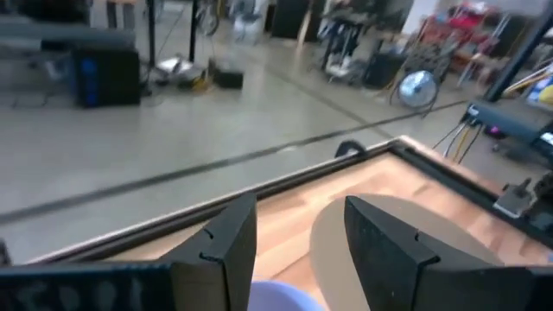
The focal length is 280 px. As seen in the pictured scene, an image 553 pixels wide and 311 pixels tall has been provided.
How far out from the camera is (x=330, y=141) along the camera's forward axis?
2384 millimetres

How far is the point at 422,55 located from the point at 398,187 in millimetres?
3069

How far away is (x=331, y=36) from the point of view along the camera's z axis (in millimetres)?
3781

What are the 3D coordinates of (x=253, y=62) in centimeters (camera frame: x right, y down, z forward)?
(-35.0, -131.4, 385.8)

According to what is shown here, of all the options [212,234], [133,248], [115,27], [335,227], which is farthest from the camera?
[115,27]

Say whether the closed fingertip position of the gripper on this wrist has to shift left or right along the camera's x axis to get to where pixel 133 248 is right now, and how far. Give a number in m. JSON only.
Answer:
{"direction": "left", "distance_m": 0.205}

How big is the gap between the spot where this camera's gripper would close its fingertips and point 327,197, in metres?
0.402

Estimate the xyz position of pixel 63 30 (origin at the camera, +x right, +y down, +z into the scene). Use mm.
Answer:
(-1719, -1015, 2207)

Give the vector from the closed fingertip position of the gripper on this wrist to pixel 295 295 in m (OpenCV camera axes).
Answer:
(0.009, 0.137, 0.206)

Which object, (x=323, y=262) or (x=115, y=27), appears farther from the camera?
(x=115, y=27)

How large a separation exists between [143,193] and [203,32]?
3236mm

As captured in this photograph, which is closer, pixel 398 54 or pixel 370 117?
pixel 370 117

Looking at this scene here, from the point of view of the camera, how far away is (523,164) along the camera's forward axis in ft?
7.986

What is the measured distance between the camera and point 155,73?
2.977 m

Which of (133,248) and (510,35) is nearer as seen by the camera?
(133,248)

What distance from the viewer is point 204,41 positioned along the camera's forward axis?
3882 mm

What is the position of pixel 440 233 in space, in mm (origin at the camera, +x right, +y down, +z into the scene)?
(265, 125, 456)

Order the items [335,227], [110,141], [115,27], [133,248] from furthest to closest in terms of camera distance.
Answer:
[115,27] > [110,141] > [335,227] > [133,248]

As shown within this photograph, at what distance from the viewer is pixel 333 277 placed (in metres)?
0.371

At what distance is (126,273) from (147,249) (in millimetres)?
389

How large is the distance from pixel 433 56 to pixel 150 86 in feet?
9.904

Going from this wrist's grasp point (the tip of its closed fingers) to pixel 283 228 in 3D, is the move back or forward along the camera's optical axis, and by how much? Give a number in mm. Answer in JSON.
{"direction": "forward", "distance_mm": 321}

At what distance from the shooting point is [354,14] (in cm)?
358.2

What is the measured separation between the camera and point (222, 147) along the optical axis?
213.8 centimetres

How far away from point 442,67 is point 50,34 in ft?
12.114

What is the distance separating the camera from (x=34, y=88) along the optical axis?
2.528 metres

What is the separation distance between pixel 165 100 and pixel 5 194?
4.744 feet
